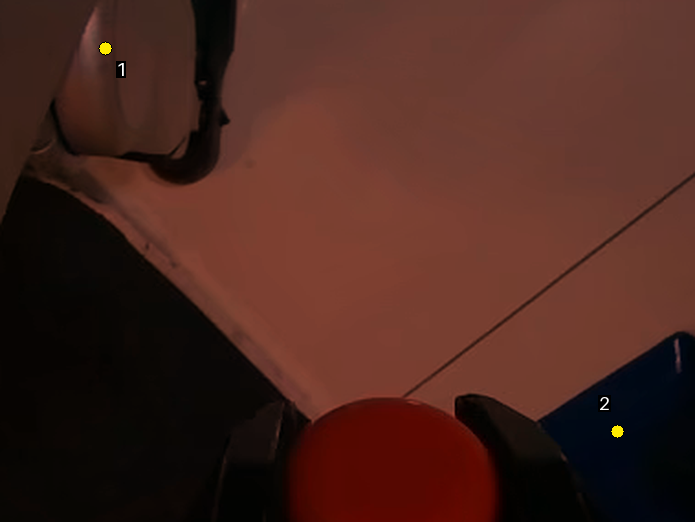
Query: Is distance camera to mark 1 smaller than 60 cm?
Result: Yes
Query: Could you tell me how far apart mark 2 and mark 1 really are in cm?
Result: 64.3 cm
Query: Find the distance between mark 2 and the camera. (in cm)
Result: 72.4 cm
